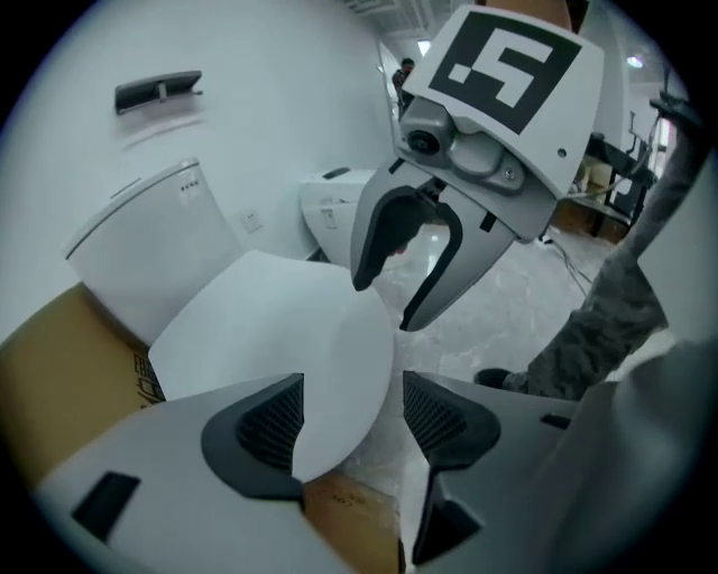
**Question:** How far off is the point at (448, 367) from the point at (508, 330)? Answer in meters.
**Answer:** approximately 0.324 meters

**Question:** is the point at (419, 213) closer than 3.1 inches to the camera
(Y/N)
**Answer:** N

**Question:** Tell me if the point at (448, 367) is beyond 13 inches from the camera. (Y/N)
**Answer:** Y

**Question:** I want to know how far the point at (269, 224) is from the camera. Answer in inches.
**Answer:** approximately 29.5 inches

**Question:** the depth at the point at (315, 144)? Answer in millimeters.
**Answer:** approximately 850 millimeters

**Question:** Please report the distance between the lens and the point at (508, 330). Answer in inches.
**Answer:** approximately 22.0 inches

